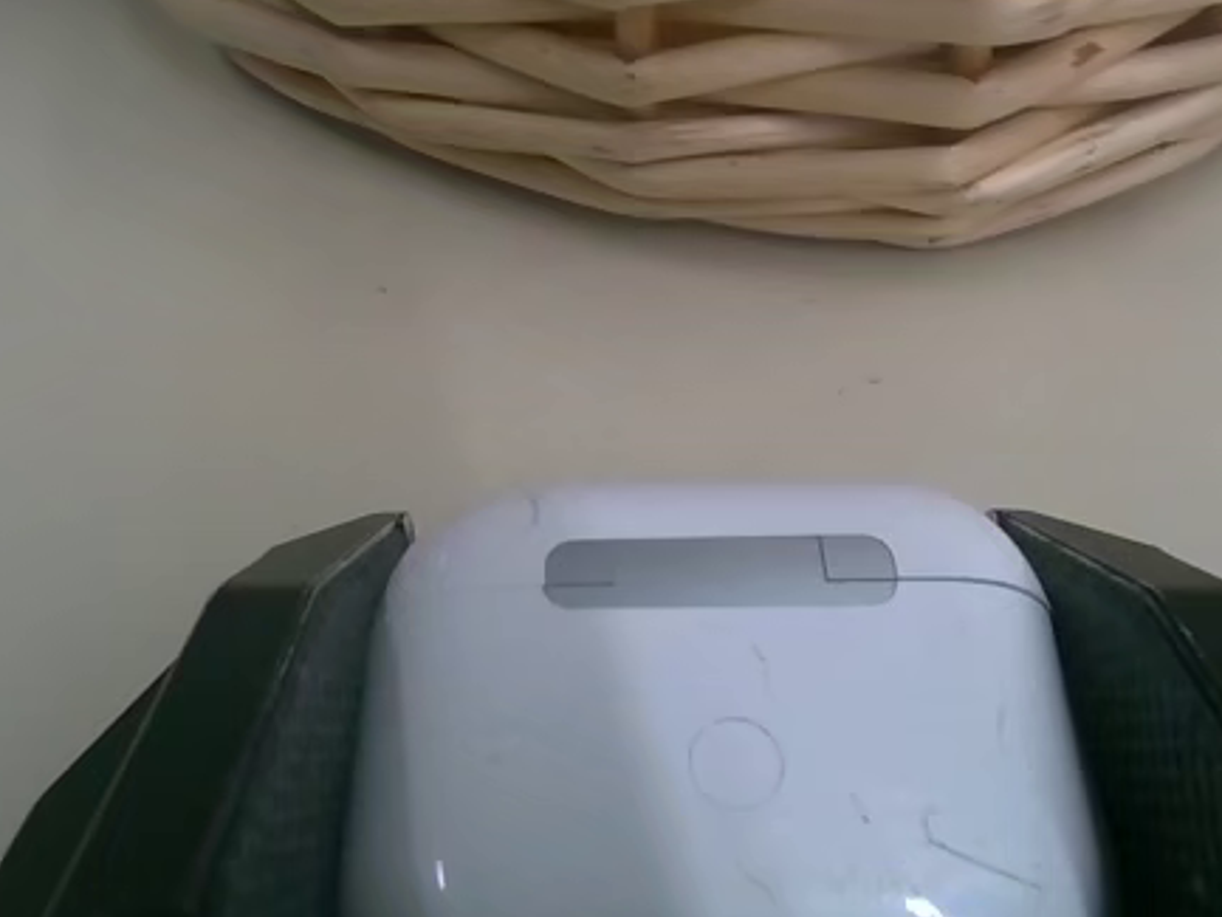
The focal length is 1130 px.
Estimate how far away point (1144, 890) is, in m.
0.072
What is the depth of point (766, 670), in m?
0.077
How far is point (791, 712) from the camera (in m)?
0.075
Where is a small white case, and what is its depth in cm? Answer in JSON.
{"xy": [721, 794], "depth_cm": 7.2}
